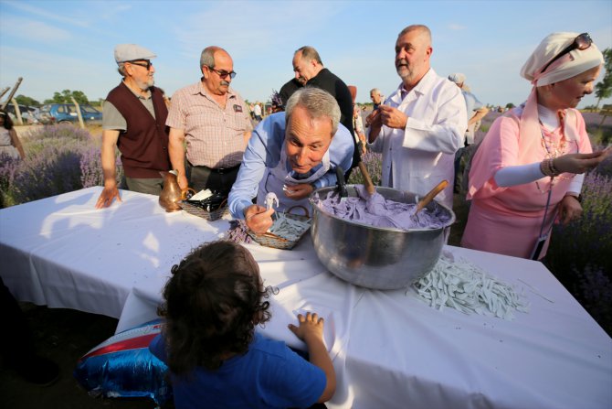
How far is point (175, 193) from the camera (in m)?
2.150
